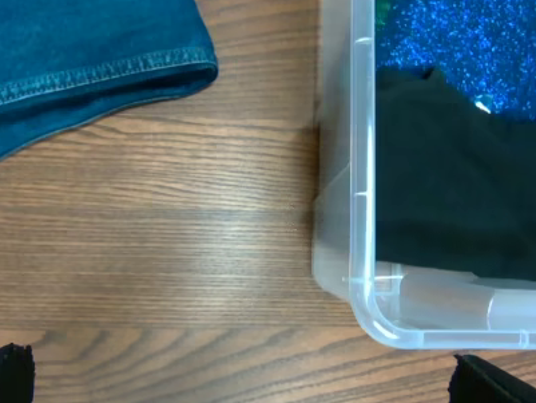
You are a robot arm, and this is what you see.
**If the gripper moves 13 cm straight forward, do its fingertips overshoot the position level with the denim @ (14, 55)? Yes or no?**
No

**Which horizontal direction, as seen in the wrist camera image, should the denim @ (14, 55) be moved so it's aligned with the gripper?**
right

